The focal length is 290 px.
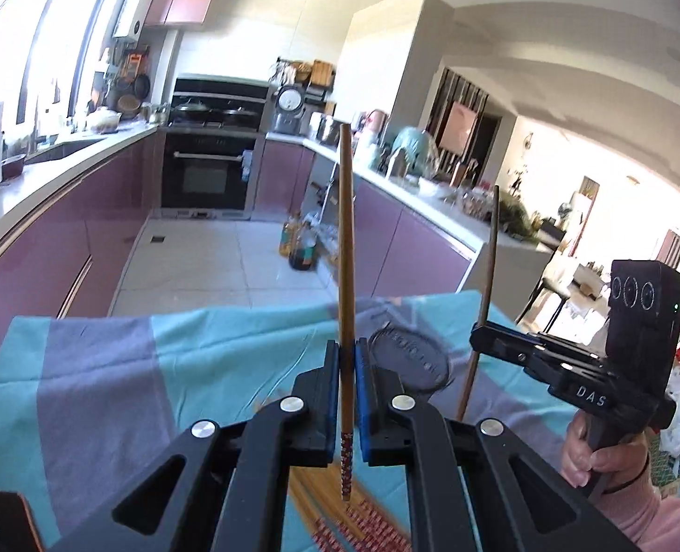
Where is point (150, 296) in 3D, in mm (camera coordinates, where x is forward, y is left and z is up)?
(1329, 1041, -111)

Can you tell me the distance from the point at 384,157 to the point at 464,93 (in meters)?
2.977

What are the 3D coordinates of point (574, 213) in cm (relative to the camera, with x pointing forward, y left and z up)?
(367.6, -405.5, 108.9)

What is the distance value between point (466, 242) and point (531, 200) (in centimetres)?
472.5

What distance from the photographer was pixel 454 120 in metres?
3.378

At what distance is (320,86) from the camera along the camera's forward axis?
7.945ft

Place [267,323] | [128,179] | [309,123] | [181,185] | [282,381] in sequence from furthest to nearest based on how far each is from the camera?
1. [309,123]
2. [181,185]
3. [128,179]
4. [267,323]
5. [282,381]

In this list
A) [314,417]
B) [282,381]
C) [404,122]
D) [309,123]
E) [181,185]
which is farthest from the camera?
[309,123]

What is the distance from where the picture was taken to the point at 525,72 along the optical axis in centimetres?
182.7

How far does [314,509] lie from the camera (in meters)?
0.196

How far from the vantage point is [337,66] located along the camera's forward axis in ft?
7.808

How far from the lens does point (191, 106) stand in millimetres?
1839

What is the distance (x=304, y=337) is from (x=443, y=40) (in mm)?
2192

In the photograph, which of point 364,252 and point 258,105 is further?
point 258,105

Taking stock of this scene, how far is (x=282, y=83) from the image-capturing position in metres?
2.235

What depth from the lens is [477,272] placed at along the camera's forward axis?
836 mm

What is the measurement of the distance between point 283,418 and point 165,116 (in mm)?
2721

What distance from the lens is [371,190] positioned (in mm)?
1343

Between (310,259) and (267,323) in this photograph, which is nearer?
(267,323)

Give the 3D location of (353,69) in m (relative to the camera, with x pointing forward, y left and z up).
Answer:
(2.113, -0.111, 1.863)

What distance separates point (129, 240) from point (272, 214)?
1316 mm

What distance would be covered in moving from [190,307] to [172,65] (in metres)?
2.238

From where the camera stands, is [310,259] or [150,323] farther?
[310,259]
